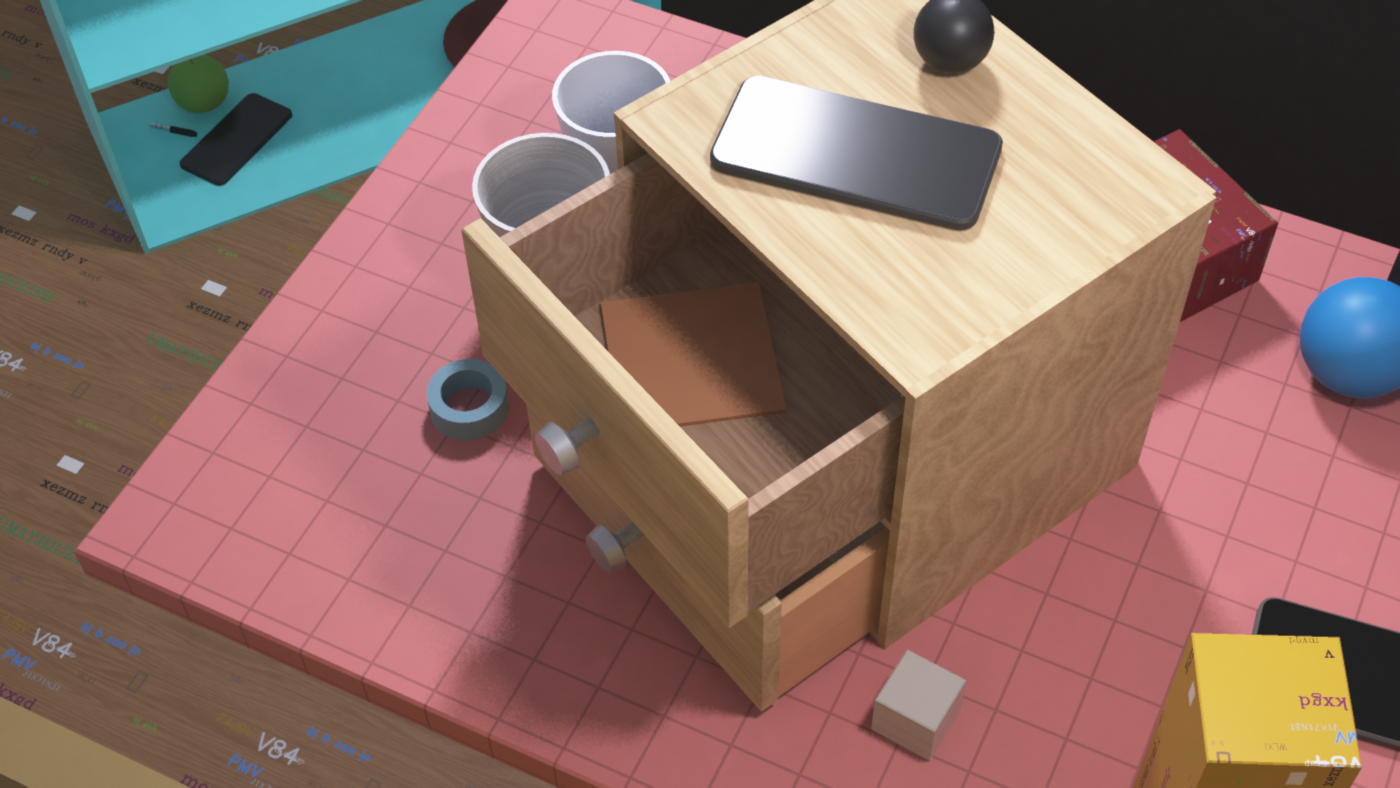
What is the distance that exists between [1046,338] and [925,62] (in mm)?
172

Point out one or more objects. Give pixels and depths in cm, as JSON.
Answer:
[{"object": "ball", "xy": [1354, 337], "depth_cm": 115.2}, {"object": "phone", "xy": [858, 152], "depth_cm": 99.4}]

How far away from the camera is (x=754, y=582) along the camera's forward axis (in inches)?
37.76

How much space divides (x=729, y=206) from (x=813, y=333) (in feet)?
0.407

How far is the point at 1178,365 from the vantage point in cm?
122.2

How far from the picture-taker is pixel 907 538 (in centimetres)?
101.7

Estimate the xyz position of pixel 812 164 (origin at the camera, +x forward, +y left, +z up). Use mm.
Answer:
(989, -58, 117)

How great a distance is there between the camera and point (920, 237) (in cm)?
97.0

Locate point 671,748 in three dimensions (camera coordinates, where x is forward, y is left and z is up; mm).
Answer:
(1070, 16, -196)

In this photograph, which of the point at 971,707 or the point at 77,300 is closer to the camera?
the point at 971,707

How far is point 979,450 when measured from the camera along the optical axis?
3.284 feet

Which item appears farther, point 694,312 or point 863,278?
point 694,312

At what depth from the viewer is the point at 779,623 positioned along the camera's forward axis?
100.8 cm

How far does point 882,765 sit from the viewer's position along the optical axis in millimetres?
1062

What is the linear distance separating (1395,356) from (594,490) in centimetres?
48.2

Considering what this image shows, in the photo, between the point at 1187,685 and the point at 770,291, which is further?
the point at 770,291

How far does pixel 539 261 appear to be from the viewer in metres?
1.034

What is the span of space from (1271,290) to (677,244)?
0.412 metres
